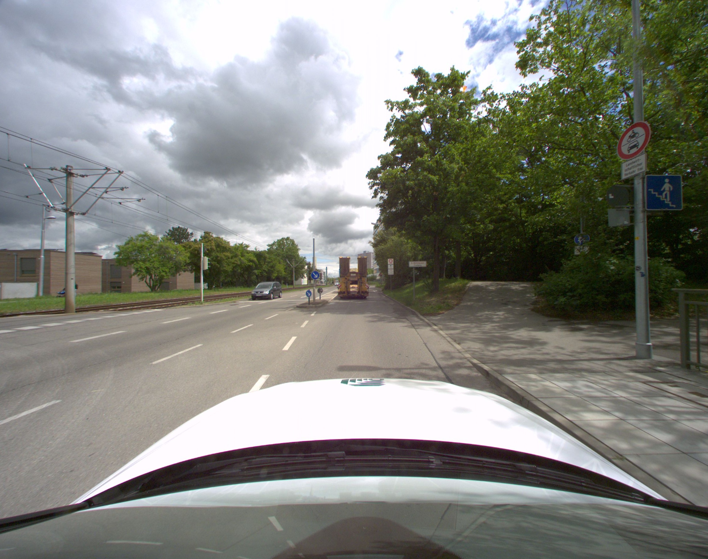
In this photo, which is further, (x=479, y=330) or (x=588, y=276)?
(x=588, y=276)

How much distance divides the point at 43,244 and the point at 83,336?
2689cm

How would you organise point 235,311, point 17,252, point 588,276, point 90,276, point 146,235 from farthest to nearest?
1. point 90,276
2. point 17,252
3. point 146,235
4. point 235,311
5. point 588,276

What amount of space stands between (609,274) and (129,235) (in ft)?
127

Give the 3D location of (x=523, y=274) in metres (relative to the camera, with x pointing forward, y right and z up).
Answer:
(24.80, 15.43, 0.27)

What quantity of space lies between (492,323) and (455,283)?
9666 mm

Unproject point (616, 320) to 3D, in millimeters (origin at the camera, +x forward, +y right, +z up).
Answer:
(7678, 7479, -1208)

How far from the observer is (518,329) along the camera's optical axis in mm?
7372

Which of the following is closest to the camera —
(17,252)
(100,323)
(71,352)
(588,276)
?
(71,352)

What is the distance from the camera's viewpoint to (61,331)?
27.5ft

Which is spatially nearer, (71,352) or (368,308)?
(71,352)

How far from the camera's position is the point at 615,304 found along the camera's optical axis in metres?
8.30

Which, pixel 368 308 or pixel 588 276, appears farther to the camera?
pixel 368 308

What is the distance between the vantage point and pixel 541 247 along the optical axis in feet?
63.1

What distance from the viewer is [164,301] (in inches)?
865

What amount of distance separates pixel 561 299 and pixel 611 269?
178cm

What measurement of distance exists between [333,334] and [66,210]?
52.6 ft

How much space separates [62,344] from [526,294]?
17.1 meters

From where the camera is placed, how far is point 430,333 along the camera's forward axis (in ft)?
24.6

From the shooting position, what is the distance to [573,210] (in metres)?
8.29

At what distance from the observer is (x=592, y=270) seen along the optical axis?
8.16 meters

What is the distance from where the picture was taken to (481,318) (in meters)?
9.61

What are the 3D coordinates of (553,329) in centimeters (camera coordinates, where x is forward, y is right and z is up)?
(717, 527, -138)
